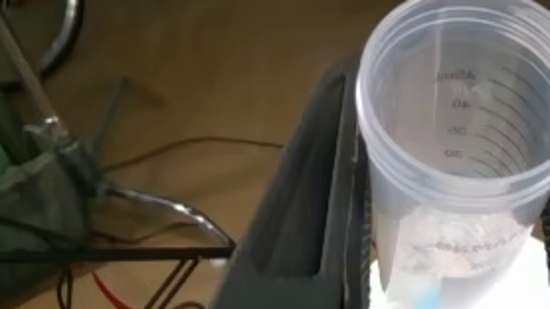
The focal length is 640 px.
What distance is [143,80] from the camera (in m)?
2.111

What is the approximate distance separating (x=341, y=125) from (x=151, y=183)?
1680 millimetres

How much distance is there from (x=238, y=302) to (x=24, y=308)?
156.2 centimetres

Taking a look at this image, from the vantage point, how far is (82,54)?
232.8 cm

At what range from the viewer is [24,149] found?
1543 mm

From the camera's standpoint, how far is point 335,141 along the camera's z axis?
10.0cm

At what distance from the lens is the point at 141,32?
2.339 metres

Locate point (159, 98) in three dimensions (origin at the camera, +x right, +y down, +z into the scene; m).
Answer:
(-0.340, -0.175, 2.026)

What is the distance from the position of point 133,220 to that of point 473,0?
1.576 meters

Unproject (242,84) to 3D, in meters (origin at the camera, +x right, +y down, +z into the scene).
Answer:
(-0.091, -0.214, 1.971)

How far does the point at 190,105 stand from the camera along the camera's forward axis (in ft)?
6.401

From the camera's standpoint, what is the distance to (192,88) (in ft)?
6.622

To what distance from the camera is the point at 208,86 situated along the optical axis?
6.582 ft

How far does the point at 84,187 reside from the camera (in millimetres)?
1515

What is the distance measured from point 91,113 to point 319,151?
2029mm

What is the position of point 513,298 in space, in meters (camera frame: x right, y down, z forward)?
(0.150, 0.091, 0.392)
